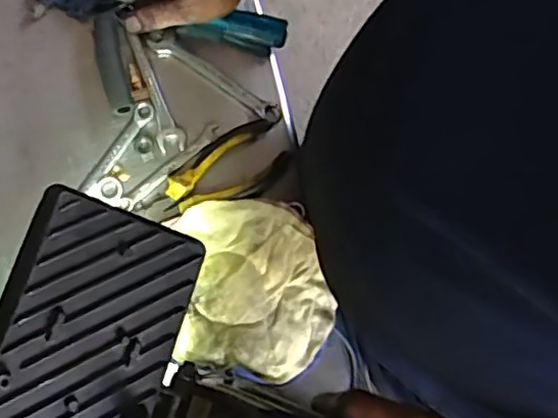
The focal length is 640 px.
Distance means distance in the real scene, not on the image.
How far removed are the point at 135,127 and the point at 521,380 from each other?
0.363 meters

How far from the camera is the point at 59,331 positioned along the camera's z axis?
1.082 ft

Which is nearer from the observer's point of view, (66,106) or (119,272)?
(119,272)

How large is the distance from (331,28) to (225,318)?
1.153 meters

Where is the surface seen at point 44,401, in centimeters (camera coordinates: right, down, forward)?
(-12.2, 10.0, 32.4)

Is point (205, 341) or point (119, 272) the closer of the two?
point (119, 272)

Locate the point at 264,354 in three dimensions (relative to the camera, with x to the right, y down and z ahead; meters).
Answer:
(-0.012, 0.118, 0.525)

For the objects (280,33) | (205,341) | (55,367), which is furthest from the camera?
(280,33)

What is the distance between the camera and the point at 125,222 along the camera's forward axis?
0.354 metres

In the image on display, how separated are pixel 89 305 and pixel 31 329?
0.108 feet

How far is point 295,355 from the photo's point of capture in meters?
0.532

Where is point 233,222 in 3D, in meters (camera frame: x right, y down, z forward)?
(-0.039, 0.012, 0.537)

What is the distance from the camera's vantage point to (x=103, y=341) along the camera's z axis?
0.342 m

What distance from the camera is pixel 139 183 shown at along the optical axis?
0.546m

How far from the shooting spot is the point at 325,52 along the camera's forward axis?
154.8 cm

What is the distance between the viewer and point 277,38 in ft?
1.902

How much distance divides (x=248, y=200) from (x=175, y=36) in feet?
0.556

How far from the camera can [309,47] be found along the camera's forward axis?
1.538 m

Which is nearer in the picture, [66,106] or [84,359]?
[84,359]

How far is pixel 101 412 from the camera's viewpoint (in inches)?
13.36

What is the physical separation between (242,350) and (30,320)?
0.749 ft

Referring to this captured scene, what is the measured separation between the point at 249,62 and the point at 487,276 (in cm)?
37.5

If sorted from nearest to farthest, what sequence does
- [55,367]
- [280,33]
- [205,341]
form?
[55,367] → [205,341] → [280,33]
